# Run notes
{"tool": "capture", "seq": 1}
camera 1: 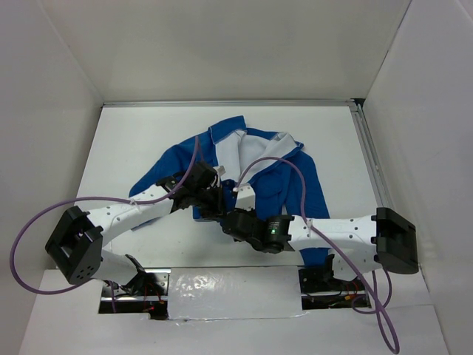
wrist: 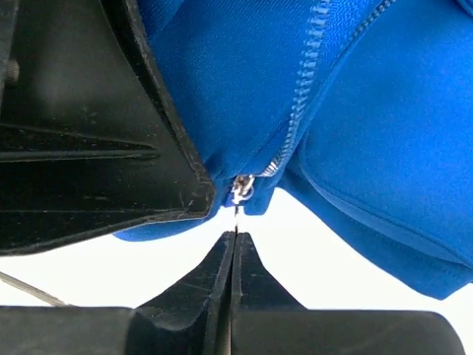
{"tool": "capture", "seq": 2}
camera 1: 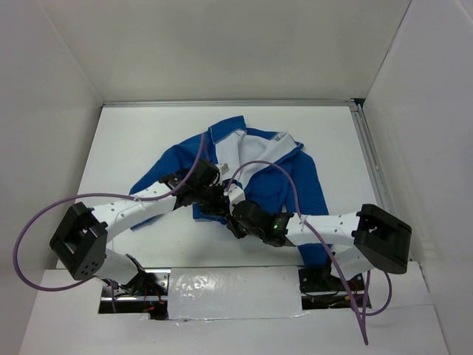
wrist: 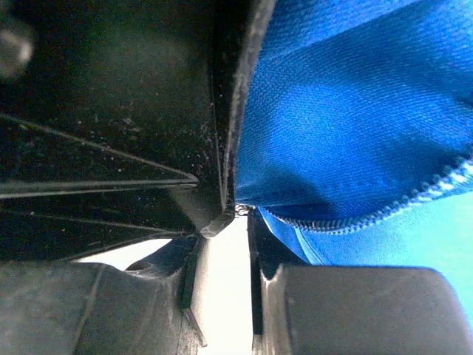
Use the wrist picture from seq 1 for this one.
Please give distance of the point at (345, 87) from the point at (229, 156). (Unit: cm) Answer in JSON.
{"value_cm": 7.8}
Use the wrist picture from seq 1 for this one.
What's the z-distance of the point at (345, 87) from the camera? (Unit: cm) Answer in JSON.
{"value_cm": 17.8}
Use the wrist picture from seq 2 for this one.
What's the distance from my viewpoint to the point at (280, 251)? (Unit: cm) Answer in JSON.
{"value_cm": 8.4}
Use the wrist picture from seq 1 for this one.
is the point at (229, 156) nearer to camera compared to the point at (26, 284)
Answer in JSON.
{"value": true}
